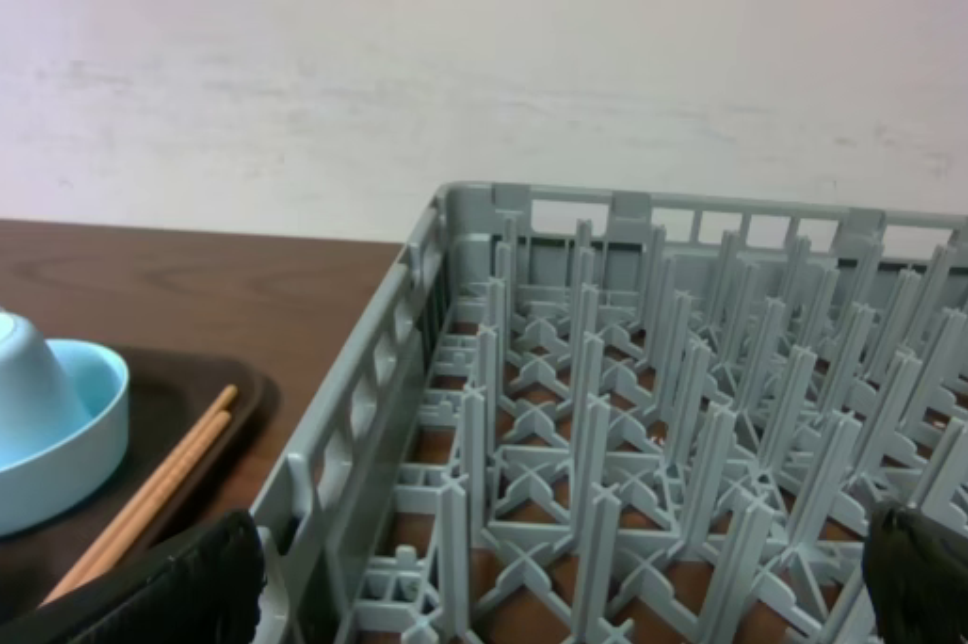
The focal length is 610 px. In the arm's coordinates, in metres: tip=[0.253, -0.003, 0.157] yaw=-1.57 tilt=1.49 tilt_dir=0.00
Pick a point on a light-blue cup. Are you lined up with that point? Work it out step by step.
Light-blue cup: pixel (21, 424)
Spot straight below the gripper: below the picture
Error right in the picture ≈ -0.236 m
Error up in the picture ≈ 0.151 m
Picture right, in the arm's axes = (cos(yaw), sin(yaw)) = (cos(-1.57), sin(-1.57)) = (0.001, -1.000)
Picture up, in the arm's axes = (-sin(yaw), cos(yaw)) = (1.000, 0.001)
Move = error right · picture right + error up · picture up = -0.236 · (0.001, -1.000) + 0.151 · (1.000, 0.001) = (0.151, 0.236) m
Goal = tip + move = (0.253, -0.003) + (0.151, 0.236) = (0.404, 0.233) m
Distance to move = √(0.151² + 0.236²) = 0.280 m
Lined up (within 0.02 m)? 0.280 ≥ 0.02, so no
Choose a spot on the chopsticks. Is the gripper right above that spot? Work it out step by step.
Chopsticks: pixel (151, 499)
Spot straight below the gripper: below the picture
Error right in the picture ≈ -0.193 m
Error up in the picture ≈ 0.155 m
Picture right, in the arm's axes = (cos(yaw), sin(yaw)) = (cos(-1.57), sin(-1.57)) = (0.001, -1.000)
Picture up, in the arm's axes = (-sin(yaw), cos(yaw)) = (1.000, 0.001)
Move = error right · picture right + error up · picture up = -0.193 · (0.001, -1.000) + 0.155 · (1.000, 0.001) = (0.155, 0.193) m
Goal = tip + move = (0.253, -0.003) + (0.155, 0.193) = (0.408, 0.190) m
Distance to move = √(0.155² + 0.193²) = 0.248 m
Lined up (within 0.02 m)? 0.248 ≥ 0.02, so no
